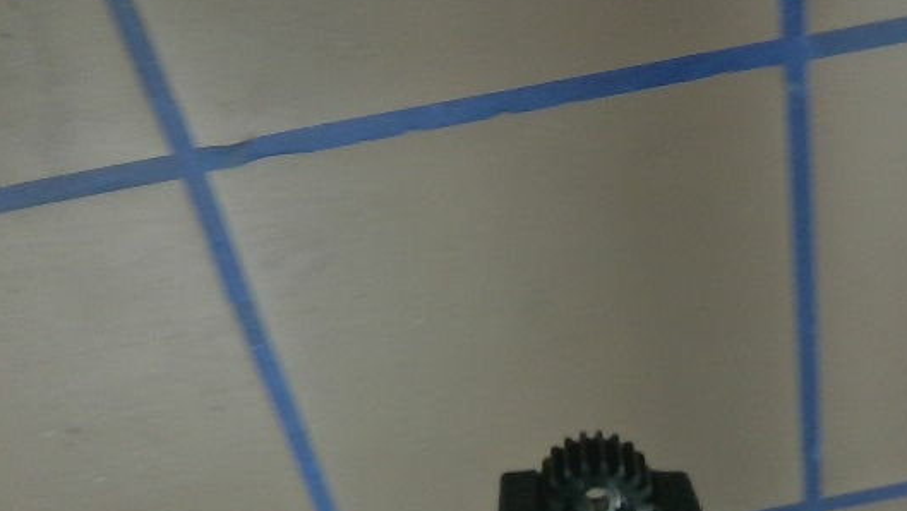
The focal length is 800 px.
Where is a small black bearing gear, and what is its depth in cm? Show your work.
Pixel: (618, 508)
Opposite edges: (545, 498), (651, 494)
Apparent size = √((651 − 545)² + (498 − 494)²) = 106 px
Physical size ≈ 1.9 cm
Distance = focal length × physical size ÷ apparent size = 800 × 1.9 ÷ 106 = 14.3 cm
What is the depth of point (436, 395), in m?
0.363
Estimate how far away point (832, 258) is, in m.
0.349
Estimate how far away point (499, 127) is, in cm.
31.2
